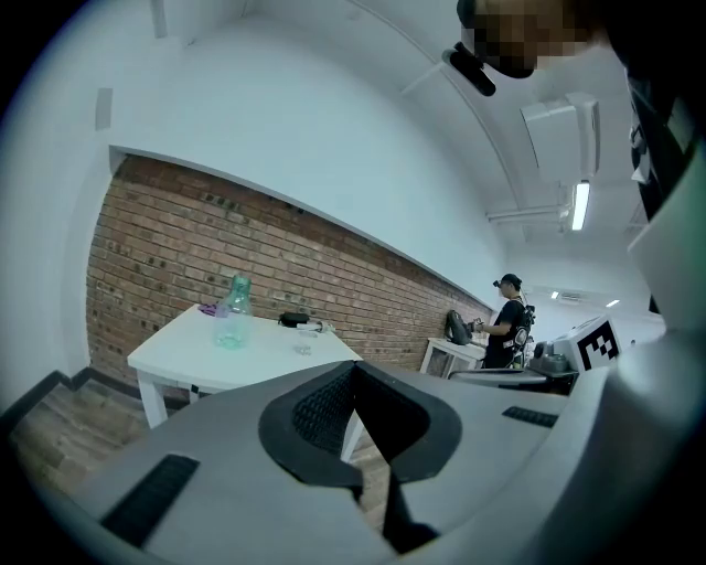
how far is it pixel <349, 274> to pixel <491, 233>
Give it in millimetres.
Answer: Around 2858 millimetres, point to point.
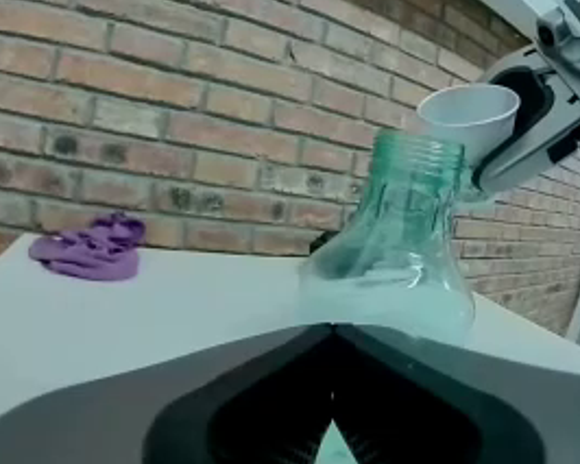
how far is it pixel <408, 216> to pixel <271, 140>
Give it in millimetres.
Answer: Around 421 millimetres, point to point.
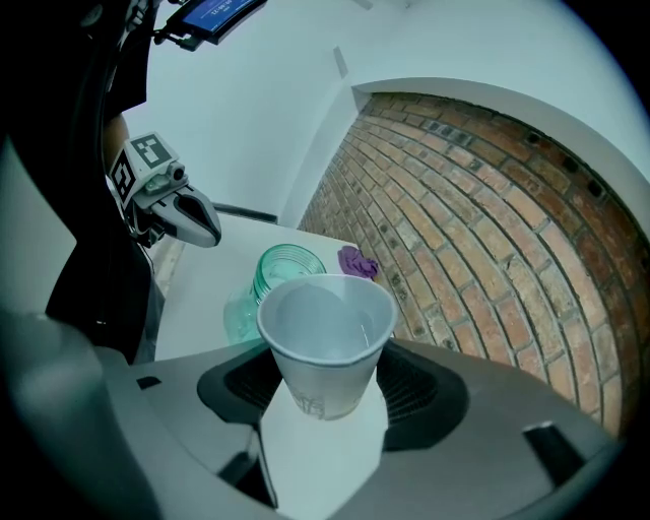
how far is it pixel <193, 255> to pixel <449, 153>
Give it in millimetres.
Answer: Around 781 millimetres, point to point.
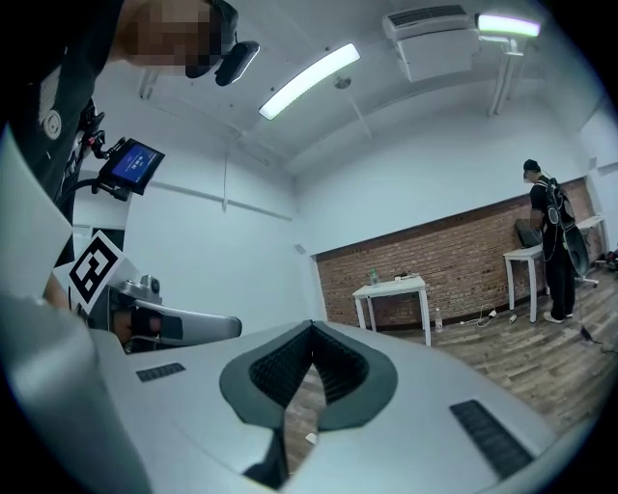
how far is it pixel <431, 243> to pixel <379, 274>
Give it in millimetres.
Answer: Around 857 millimetres, point to point.
